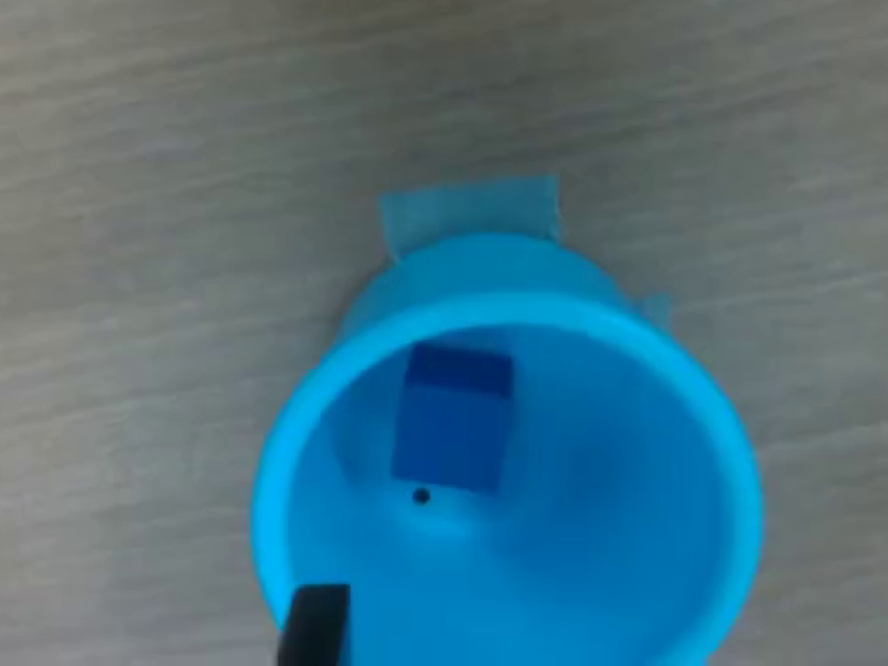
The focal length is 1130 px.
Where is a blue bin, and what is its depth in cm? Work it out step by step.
Location: (699, 518)
Edges: (264, 449), (751, 449)
Size in pixels = 751 − 264 = 487 px
True size ≈ 9.3 cm
Depth = focal length × true size ÷ size in pixels = 1130 × 9.3 ÷ 487 = 21.6 cm
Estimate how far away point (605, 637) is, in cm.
24.8
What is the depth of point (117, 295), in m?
0.29
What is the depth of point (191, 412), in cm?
29.6
